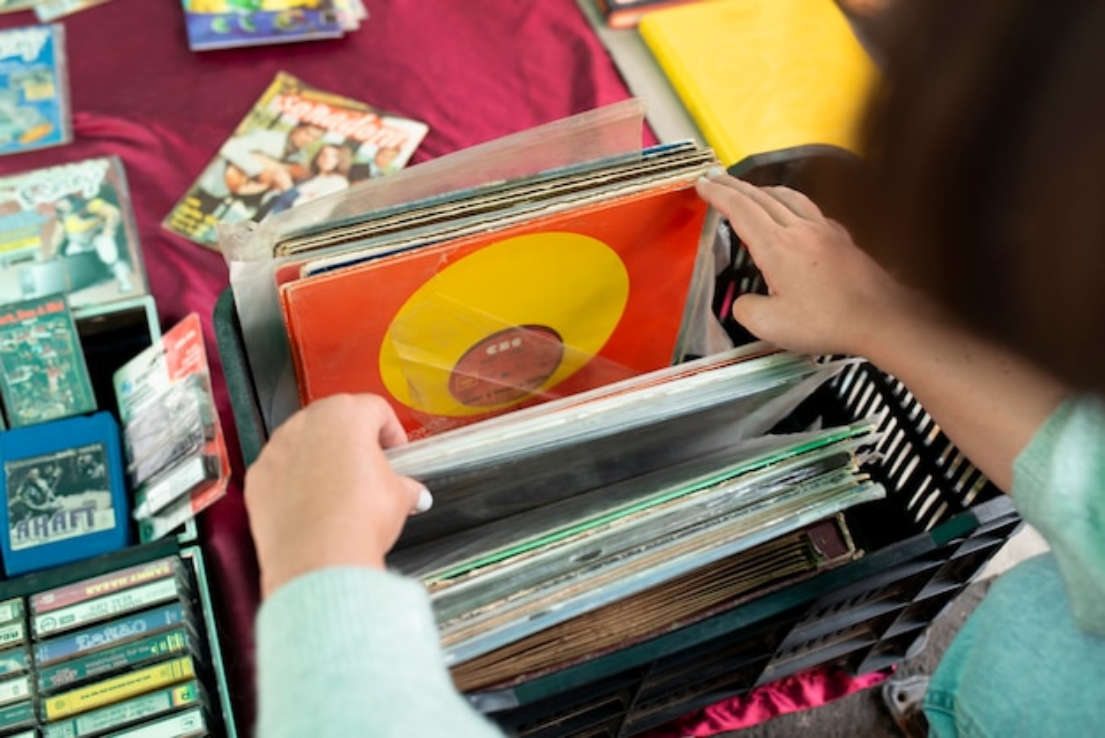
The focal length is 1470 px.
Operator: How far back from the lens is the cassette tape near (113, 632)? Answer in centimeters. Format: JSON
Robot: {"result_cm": 101.4}
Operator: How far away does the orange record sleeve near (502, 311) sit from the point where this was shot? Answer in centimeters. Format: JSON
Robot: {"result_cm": 99.0}
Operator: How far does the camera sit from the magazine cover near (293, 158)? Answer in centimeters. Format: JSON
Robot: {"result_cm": 132.2}
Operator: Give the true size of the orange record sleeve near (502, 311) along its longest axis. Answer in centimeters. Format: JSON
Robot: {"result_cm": 27.7}
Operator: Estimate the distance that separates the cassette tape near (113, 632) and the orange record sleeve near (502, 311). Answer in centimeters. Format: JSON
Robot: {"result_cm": 34.8}
